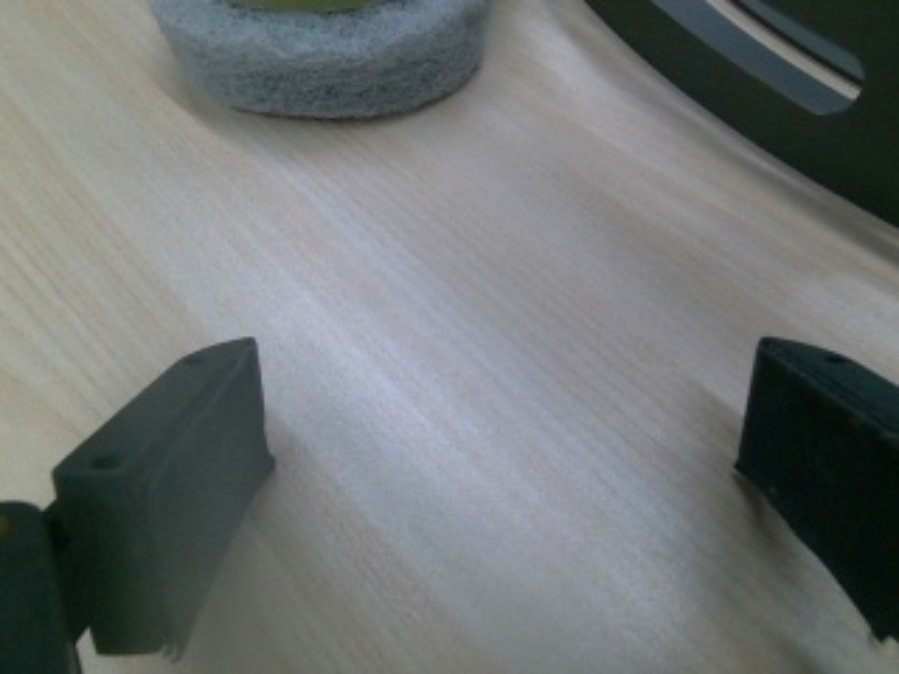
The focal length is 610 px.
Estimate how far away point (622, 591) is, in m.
0.092
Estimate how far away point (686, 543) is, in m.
0.096
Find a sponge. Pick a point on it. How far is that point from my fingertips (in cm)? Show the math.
Where the fingertips would meet: pixel (499, 372), depth ≈ 11.2 cm
Sponge: pixel (366, 63), depth ≈ 12.3 cm
Ahead = object depth - fingertip depth = 12.3 - 11.2 = 1.1 cm
Right of the fingertips ≈ -2.6 cm
Down from the fingertips ≈ -6.2 cm
Total distance = sqrt(ahead^2 + right^2 + down^2) = sqrt(1.1^2 + (-2.6)^2 + (-6.2)^2) = 6.8 cm
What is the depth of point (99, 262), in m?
0.123
